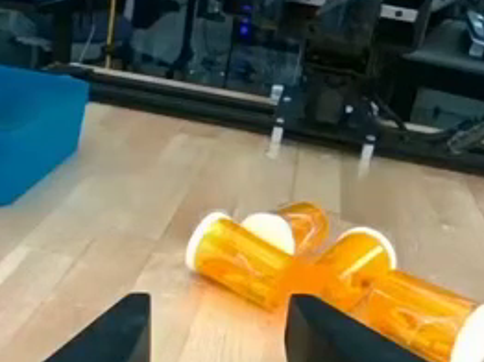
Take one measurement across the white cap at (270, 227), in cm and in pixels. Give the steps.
Real span ≈ 3.7 cm
Edge pixels: (249, 214), (294, 242)
Span in the image = √((294 − 249)² + (242 − 214)²) = 53 px
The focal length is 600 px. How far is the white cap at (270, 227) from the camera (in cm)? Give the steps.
Depth = focal length × real span ÷ span in the image = 600 × 3.7 ÷ 53 = 41.9 cm
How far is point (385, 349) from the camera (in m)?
0.081
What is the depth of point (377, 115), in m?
0.739
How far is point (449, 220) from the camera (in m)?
0.595
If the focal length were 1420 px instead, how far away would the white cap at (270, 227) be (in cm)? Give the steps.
Depth = focal length × real span ÷ span in the image = 1420 × 3.7 ÷ 53 = 99.1 cm
